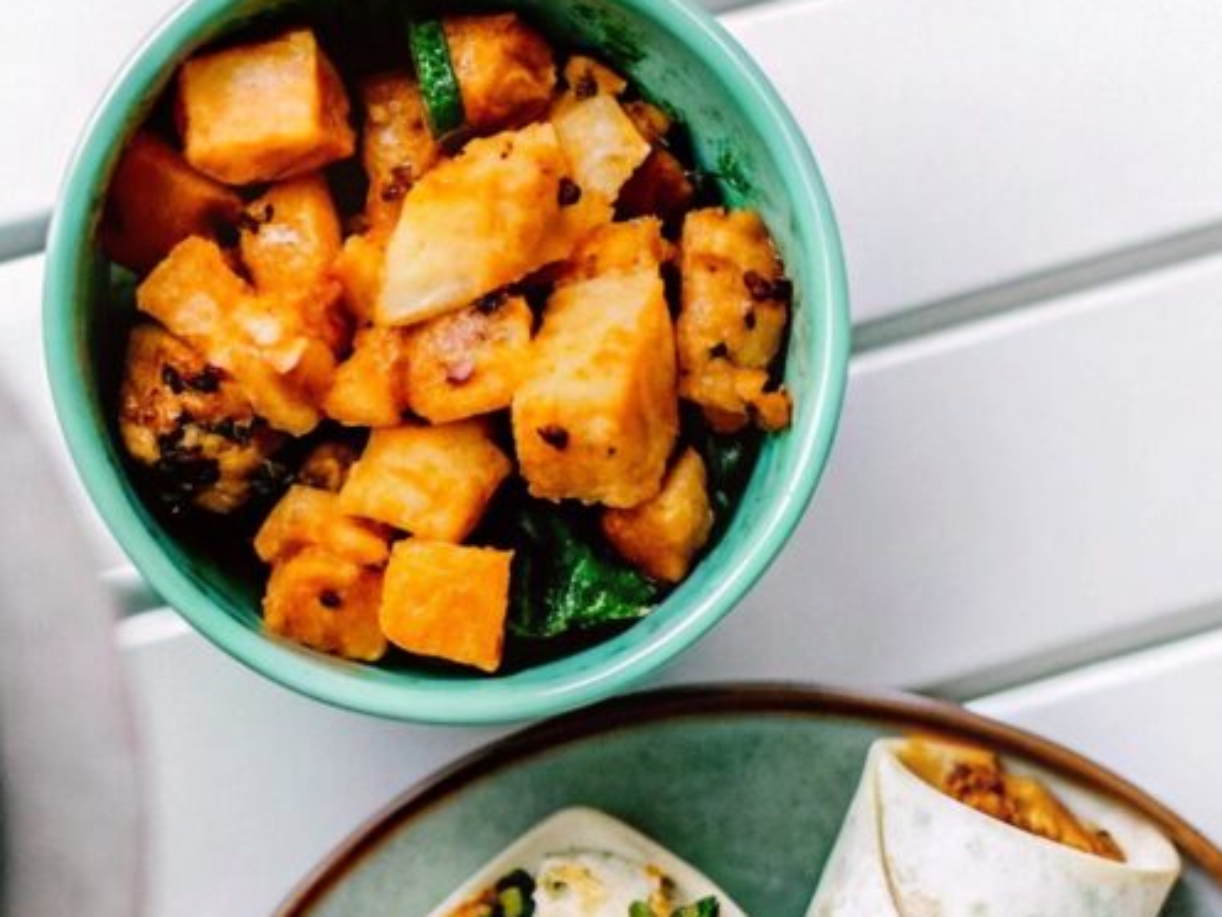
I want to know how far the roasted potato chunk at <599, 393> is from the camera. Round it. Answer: About 58cm
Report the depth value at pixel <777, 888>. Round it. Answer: About 65cm
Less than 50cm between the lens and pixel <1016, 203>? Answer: No
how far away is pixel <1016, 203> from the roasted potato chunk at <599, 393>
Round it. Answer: About 12cm
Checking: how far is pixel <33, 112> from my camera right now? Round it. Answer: About 64cm
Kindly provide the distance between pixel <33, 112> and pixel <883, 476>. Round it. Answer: About 18cm
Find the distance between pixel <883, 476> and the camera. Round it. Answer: About 66cm
